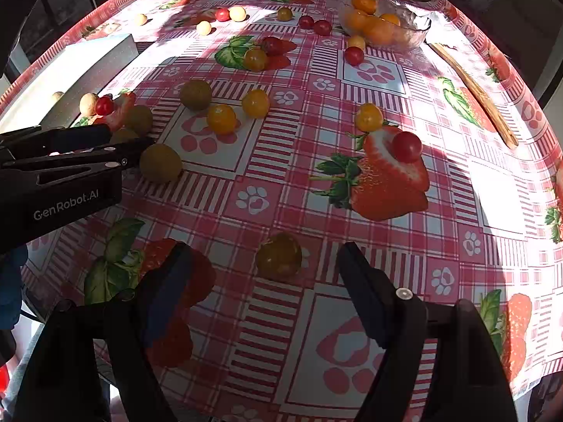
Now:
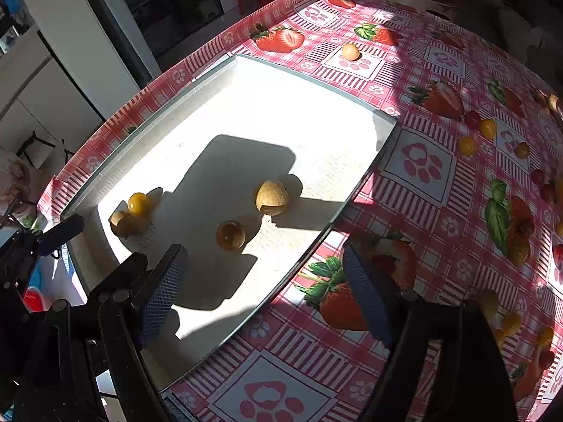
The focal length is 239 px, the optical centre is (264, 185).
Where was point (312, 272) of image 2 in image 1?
hidden
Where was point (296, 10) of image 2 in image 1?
[120, 9]
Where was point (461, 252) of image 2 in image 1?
[180, 80]
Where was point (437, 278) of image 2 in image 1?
[152, 100]
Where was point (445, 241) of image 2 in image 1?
[164, 79]
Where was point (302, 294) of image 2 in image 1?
hidden
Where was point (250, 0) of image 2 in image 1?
hidden
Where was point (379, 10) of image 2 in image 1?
out of view
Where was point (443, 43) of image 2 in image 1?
out of view
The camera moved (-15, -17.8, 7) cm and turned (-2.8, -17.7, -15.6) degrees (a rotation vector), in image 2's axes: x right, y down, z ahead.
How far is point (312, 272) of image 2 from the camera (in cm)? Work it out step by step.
Match in image 1: hidden, so can't triangulate
Depth ≈ 16.3 cm
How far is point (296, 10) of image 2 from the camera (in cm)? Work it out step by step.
Match in image 1: (120, 9)
Lens distortion: too large to triangulate
Depth ≈ 34.4 cm
